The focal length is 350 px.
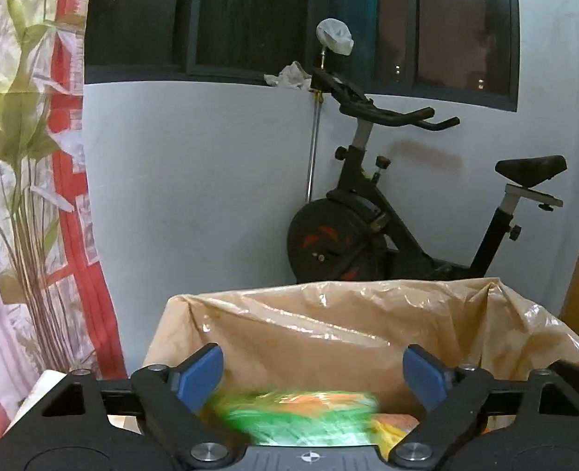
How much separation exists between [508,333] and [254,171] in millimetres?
1223

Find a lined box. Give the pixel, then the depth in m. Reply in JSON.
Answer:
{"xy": [334, 325], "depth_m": 0.283}

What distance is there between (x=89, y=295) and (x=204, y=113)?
760 millimetres

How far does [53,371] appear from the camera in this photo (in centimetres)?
43.7

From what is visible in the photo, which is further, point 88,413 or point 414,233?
point 414,233

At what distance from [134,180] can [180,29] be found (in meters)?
0.63

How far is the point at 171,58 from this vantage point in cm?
112.5

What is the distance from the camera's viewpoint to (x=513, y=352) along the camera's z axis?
24.4 cm

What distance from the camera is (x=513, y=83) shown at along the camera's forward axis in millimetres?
1039

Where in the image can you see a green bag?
(290,416)

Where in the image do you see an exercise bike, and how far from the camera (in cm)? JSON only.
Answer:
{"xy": [392, 231], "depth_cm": 122.7}

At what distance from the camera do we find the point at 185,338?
238mm

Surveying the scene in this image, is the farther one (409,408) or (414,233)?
(414,233)

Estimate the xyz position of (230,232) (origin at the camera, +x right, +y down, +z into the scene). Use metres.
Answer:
(-0.228, -0.013, 1.348)

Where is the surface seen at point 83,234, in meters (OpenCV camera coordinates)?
(-0.413, -0.010, 0.615)

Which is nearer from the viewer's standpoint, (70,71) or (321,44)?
(70,71)

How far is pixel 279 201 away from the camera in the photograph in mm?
1529

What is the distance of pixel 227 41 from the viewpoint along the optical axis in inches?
50.17

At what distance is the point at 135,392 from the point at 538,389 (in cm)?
10.9

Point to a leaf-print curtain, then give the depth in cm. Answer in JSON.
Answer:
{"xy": [17, 162], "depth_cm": 40.6}

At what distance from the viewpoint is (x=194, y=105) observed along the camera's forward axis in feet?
3.62
